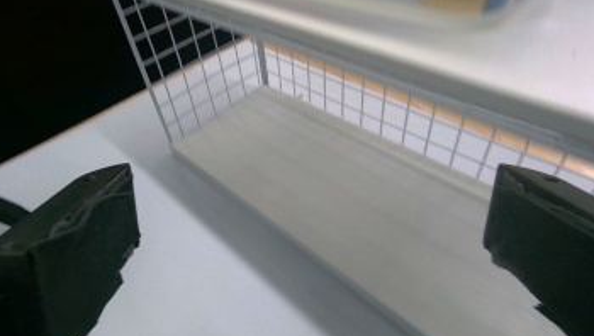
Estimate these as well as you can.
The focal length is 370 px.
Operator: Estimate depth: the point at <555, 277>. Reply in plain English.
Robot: The point at <555, 277> lies at roughly 7.5 centimetres from the camera.
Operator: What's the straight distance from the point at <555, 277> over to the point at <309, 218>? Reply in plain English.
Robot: The segment joining the point at <555, 277> and the point at <309, 218> has a length of 25.7 centimetres.
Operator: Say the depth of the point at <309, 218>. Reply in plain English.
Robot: The camera sees the point at <309, 218> at a depth of 32.7 centimetres.
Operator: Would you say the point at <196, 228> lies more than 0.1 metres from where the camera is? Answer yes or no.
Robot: Yes.
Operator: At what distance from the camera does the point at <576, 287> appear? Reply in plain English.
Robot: Measured from the camera, the point at <576, 287> is 7.1 centimetres away.
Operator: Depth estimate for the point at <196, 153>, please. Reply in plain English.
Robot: The distance from the camera to the point at <196, 153> is 40.0 centimetres.
